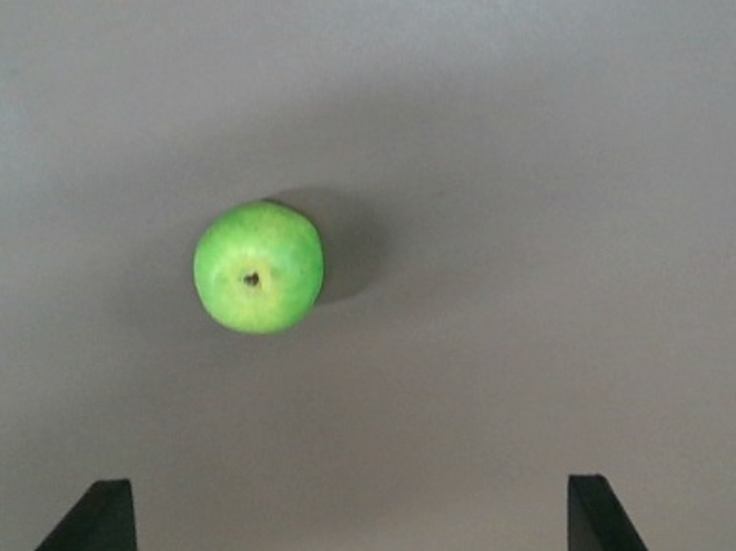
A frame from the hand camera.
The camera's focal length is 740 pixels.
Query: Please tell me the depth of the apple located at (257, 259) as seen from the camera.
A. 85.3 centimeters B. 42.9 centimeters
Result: B. 42.9 centimeters
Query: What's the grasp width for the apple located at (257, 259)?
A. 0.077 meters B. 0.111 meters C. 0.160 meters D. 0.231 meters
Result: A. 0.077 meters
